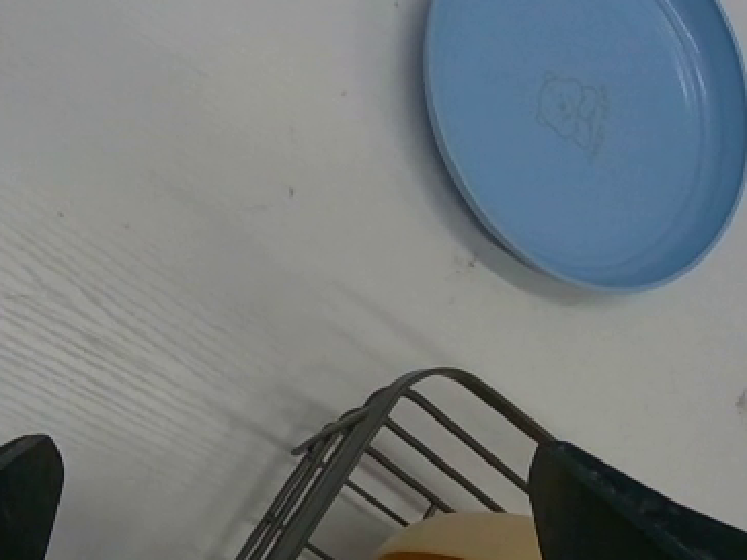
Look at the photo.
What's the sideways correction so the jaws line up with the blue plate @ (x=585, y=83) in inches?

right: 5.5 inches

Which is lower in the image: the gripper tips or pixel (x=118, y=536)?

pixel (x=118, y=536)

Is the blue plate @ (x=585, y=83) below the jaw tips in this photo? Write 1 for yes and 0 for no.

0

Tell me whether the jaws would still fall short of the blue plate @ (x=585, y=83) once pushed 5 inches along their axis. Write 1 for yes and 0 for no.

1

